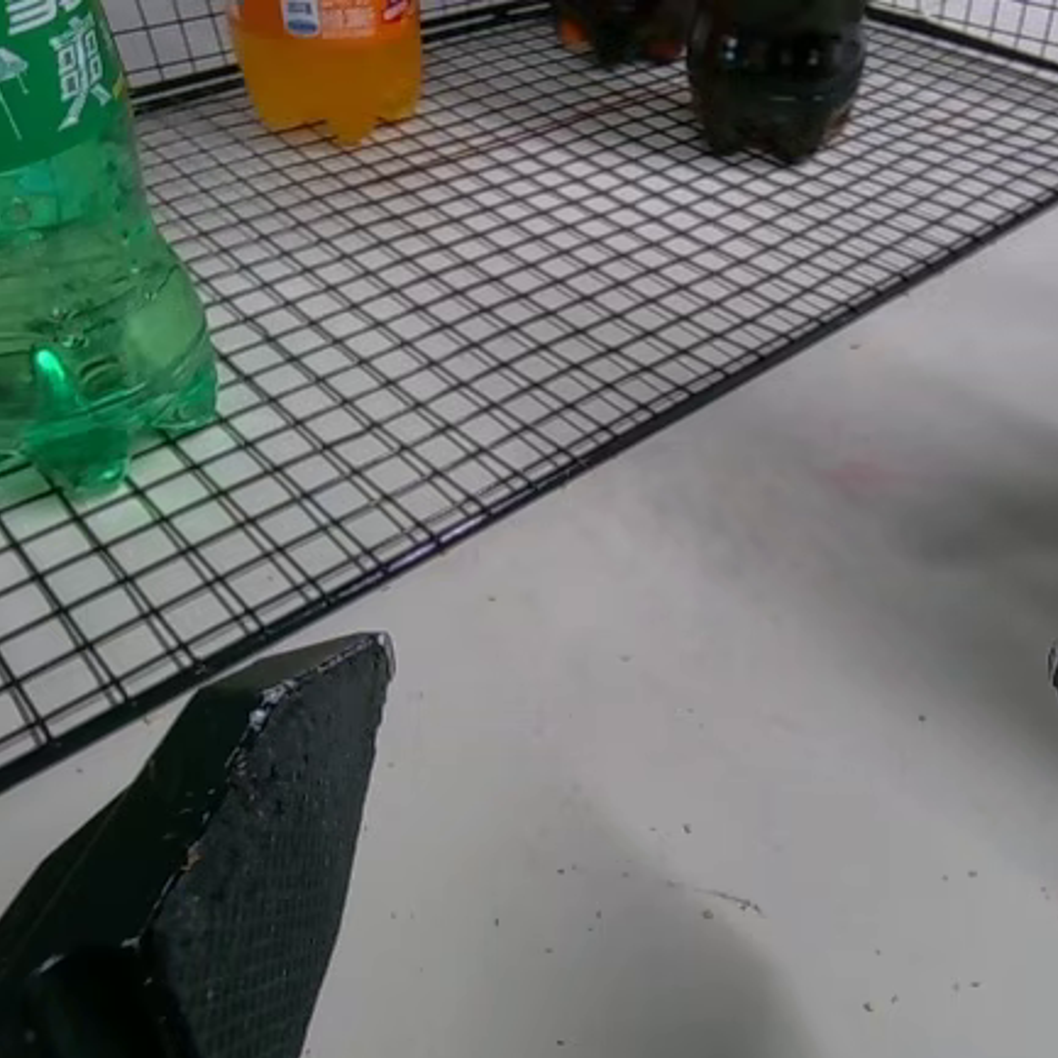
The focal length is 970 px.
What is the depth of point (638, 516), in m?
0.201
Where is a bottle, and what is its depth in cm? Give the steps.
Pixel: (338, 62)
Edges: (245, 73), (419, 73)
Size in pixels = 419 − 245 = 174 px
Physical size ≈ 5.7 cm
Depth = focal length × physical size / size in pixels = 970 × 5.7 / 174 = 31.8 cm
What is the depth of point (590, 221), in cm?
30.0
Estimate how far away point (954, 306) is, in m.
0.266
